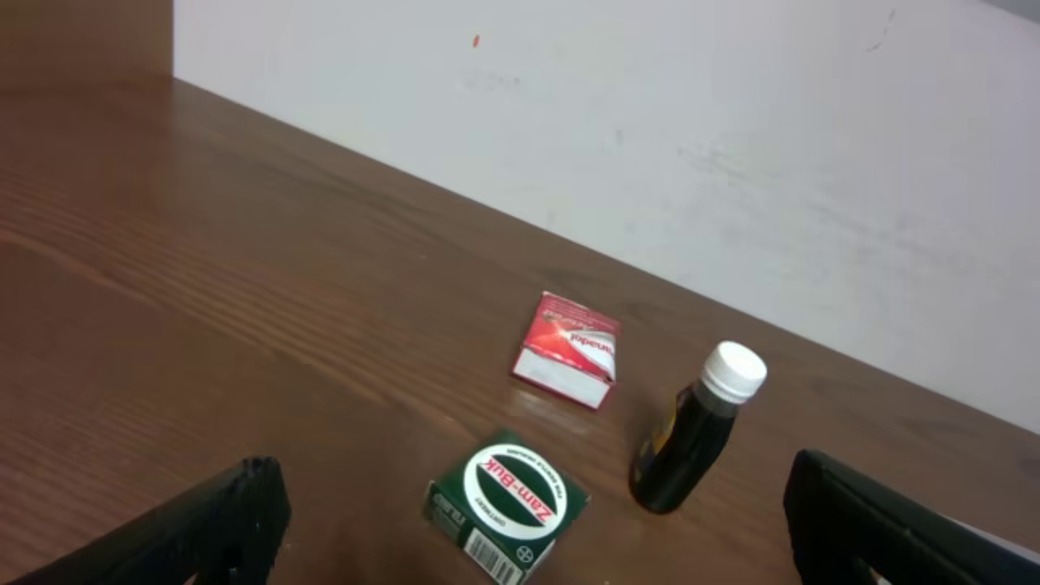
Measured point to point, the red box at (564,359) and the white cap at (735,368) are 12.2 centimeters apart.
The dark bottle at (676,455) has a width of 3.2 centimeters.
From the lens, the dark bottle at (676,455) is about 30.1 centimeters away.
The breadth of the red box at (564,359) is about 6.5 centimeters.
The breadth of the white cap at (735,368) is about 2.8 centimeters.
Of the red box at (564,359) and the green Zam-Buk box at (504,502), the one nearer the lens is the green Zam-Buk box.
